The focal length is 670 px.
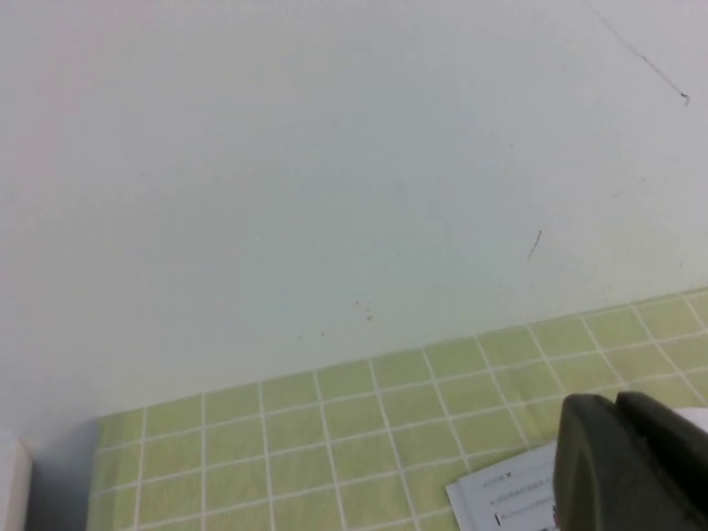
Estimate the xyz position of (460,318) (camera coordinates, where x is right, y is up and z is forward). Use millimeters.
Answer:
(100, -39, 603)

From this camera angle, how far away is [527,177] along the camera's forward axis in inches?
20.71

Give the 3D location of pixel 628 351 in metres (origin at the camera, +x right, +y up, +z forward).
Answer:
(0.243, -0.067, 0.587)

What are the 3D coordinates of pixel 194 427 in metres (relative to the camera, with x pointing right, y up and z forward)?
(-0.131, -0.128, 0.562)

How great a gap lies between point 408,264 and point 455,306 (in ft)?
0.23

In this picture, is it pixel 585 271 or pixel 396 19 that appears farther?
pixel 585 271

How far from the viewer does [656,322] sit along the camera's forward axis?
24.14 inches

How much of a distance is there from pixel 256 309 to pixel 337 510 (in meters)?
0.17

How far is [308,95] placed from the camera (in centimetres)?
44.8

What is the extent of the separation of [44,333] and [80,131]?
0.576 feet

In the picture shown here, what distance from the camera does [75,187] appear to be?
45.2cm

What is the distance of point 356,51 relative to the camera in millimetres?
438

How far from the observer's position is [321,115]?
0.46m

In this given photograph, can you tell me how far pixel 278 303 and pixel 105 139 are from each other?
0.615 feet

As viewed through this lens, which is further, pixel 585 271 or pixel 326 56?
pixel 585 271

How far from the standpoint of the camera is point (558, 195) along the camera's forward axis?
54.3cm

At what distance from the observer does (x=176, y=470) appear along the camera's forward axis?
0.53m

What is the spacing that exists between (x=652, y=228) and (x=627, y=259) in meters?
0.03

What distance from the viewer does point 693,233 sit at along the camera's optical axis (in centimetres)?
59.8

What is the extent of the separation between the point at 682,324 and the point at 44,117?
1.781ft
